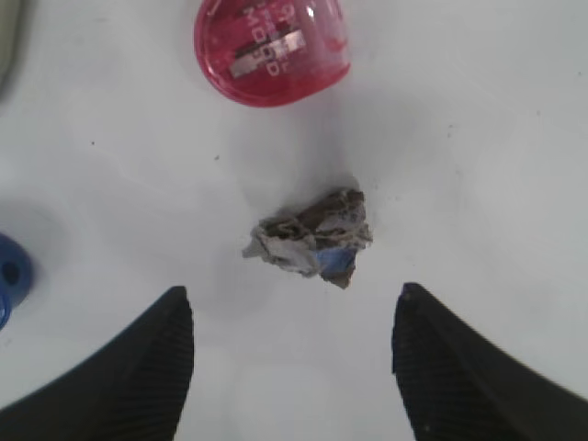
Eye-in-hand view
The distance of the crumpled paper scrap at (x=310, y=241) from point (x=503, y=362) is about 3 inches.
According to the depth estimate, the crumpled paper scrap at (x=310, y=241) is 5 inches from the camera.
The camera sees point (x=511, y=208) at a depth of 7 inches.
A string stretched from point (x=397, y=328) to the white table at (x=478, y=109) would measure 3 inches.
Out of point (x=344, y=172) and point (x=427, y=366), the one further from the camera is point (x=344, y=172).
